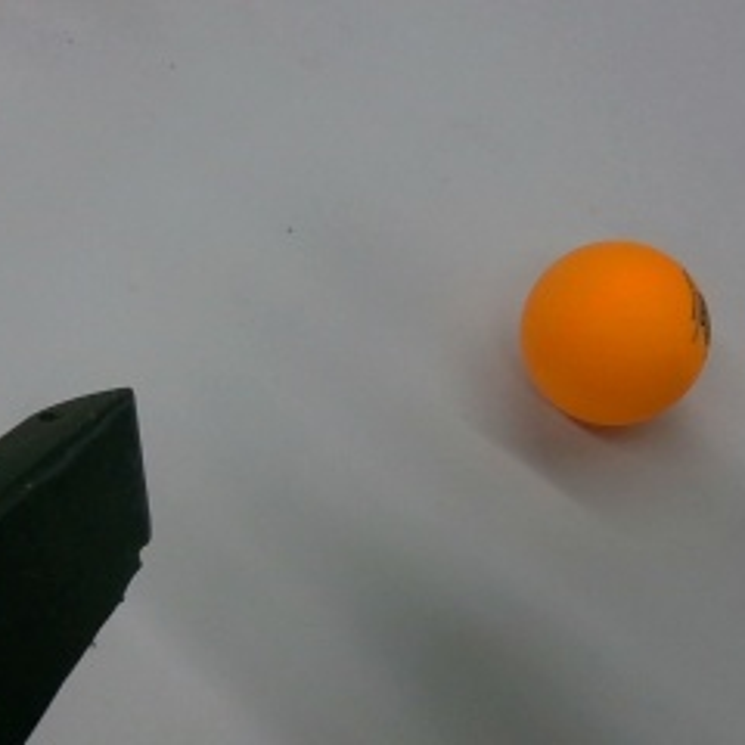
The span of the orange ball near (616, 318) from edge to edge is 0.038m.
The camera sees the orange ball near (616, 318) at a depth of 0.131m.
